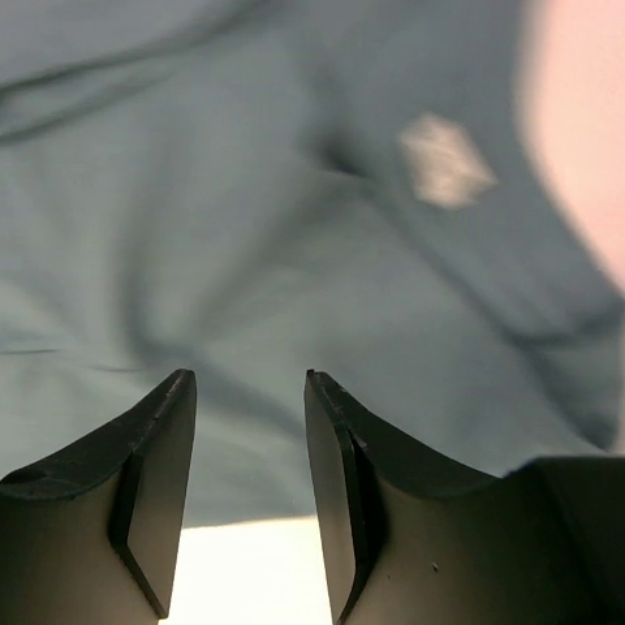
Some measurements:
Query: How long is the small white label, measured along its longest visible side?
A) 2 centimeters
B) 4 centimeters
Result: B)
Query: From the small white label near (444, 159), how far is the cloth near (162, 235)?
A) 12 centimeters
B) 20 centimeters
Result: A)
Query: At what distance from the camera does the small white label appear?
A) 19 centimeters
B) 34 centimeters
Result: A)
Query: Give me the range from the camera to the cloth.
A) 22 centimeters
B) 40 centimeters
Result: A)
